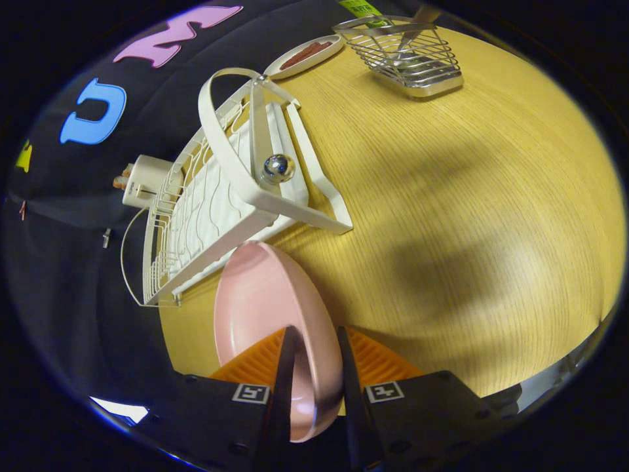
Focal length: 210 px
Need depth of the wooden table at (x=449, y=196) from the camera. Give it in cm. about 11.7 cm
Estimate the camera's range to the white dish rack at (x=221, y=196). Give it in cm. about 29.6 cm
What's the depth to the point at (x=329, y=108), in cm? about 20.4 cm
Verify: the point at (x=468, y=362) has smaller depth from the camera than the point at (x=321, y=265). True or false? true
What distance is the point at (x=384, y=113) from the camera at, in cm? about 15.7 cm
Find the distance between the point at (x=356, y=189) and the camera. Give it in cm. about 16.7 cm
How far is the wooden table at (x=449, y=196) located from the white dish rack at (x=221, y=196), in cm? about 29.1 cm
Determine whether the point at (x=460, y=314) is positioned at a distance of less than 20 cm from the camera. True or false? true
